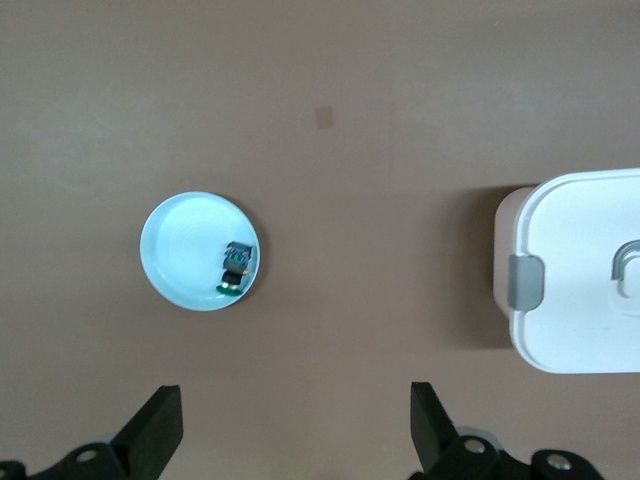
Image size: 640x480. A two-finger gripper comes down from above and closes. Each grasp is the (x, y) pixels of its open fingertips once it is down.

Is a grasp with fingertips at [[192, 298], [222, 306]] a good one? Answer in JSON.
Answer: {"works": false, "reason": "too_narrow"}

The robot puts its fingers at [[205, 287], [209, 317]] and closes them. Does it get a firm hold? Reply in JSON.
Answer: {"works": true}

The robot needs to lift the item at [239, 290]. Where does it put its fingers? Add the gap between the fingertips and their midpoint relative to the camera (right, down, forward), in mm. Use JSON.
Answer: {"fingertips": [[216, 273], [238, 305]], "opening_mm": 61, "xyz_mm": [-151, 72, 613]}

